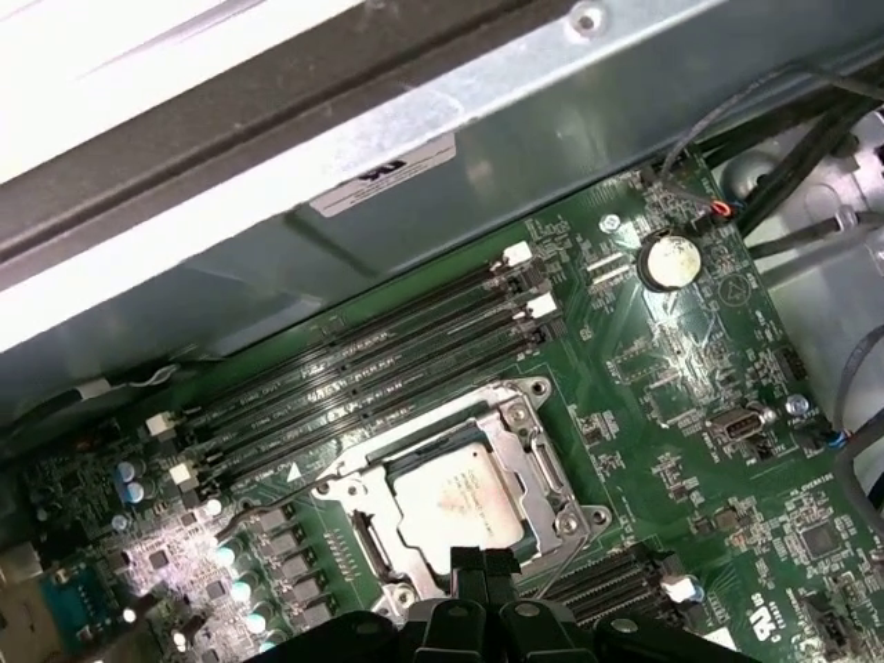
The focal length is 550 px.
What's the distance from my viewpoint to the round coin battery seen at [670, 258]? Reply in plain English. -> Seen from the camera, the round coin battery seen at [670, 258] lies at a depth of 0.21 m.
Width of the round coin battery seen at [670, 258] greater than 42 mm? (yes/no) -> No.
